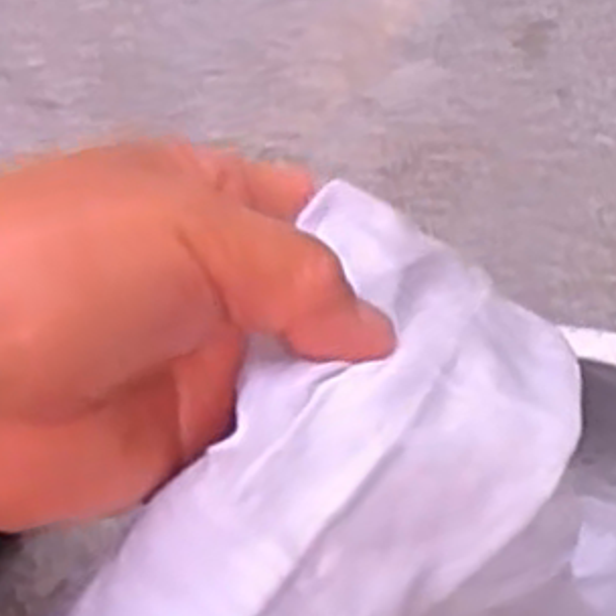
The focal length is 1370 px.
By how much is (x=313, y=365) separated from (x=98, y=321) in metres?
0.051

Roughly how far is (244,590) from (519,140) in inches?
20.44

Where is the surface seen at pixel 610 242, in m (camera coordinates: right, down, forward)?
(0.165, -0.036, 0.731)

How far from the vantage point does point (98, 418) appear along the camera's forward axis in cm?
27.1

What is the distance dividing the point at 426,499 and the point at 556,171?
485 mm

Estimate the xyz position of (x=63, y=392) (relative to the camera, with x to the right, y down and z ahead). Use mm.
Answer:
(-45, 15, 263)

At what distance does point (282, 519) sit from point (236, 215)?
63mm

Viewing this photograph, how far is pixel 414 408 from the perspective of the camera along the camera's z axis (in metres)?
0.293

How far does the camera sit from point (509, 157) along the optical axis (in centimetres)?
75.9

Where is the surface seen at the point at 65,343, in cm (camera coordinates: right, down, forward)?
(-4.4, 0.6, 26.0)

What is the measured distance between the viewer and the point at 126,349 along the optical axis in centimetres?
26.7

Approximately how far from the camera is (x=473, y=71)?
30.64 inches

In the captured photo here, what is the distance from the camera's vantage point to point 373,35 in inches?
31.22

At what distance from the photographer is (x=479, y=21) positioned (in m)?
0.789

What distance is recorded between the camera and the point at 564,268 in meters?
0.732

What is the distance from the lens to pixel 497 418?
12.02 inches
